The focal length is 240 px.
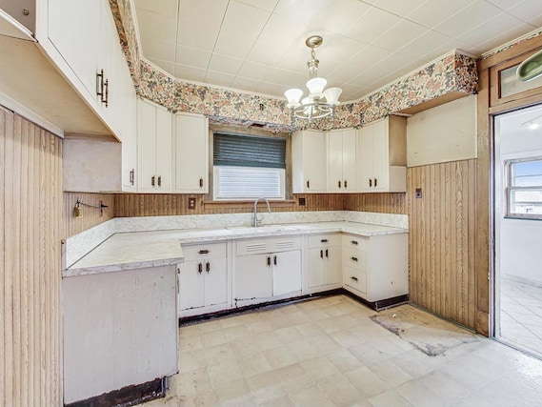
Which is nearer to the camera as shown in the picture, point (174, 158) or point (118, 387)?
point (118, 387)

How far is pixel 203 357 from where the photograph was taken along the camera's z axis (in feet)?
6.41

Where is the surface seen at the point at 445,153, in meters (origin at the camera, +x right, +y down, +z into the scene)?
(1.83, -0.53, 2.70)

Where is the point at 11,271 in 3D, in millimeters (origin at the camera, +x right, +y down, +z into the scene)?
(-1126, 293, 999)

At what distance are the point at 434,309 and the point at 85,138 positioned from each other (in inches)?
142

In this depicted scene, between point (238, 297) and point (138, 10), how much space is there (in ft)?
8.74

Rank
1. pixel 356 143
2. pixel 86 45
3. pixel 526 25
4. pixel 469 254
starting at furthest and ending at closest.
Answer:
pixel 356 143, pixel 469 254, pixel 526 25, pixel 86 45

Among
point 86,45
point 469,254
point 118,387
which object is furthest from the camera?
point 469,254

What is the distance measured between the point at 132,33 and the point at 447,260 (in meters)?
3.54

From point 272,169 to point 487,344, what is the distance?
9.38 feet

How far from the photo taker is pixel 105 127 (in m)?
1.31

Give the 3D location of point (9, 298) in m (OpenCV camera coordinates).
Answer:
(-1.11, 0.40, 0.98)

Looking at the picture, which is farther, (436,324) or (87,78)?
(436,324)

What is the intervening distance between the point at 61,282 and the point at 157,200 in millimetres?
1570

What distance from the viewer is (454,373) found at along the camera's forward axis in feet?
6.10

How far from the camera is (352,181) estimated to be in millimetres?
3447

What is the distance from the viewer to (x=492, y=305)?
2352 mm

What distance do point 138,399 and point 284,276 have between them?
68.9 inches

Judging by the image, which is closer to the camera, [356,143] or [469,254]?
[469,254]

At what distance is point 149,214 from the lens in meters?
2.81

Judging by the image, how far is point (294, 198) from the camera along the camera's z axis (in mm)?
3664

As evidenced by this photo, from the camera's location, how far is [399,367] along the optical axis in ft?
6.24

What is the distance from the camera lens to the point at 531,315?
2785 millimetres
